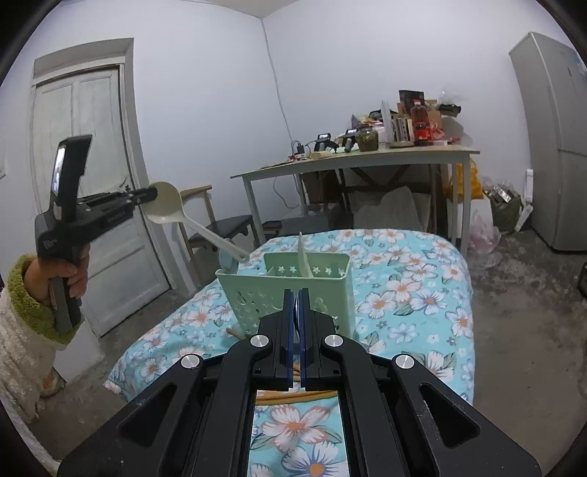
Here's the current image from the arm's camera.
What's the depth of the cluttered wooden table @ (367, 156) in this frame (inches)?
roughly 31.3 in

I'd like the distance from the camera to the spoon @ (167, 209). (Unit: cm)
roughly 27.1 cm

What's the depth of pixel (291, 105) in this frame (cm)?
roughly 215.2 cm

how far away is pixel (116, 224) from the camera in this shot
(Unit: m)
roughly 0.167 m

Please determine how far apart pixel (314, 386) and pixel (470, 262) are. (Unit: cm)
roughly 151.4 cm

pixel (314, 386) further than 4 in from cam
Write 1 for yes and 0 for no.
0

